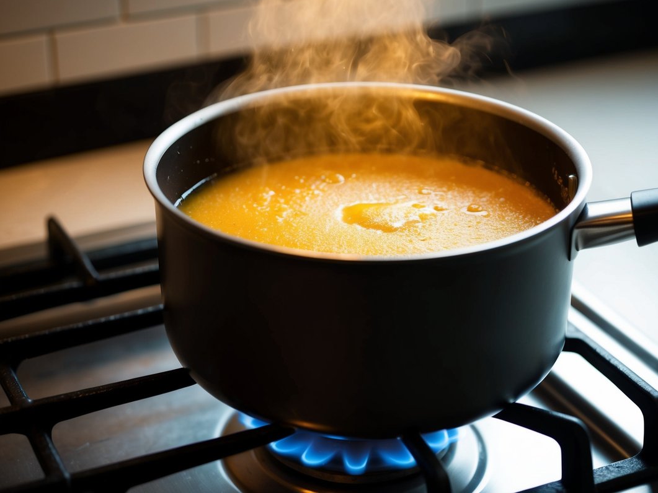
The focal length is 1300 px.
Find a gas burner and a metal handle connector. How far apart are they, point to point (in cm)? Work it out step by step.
Gas burner: at (350, 453), depth ≈ 58.3 cm
Metal handle connector: at (603, 225), depth ≈ 53.5 cm
Difference in the image plane ≈ 14.6 cm
Depth difference = 58.3 − 53.5 = 4.8 cm
Straight-line distance = √(difference in the image plane² + depth difference²) = √(14.6² + 4.8²) = 15.4 cm
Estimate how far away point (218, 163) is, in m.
0.659
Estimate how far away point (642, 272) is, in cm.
73.7
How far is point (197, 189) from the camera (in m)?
0.659
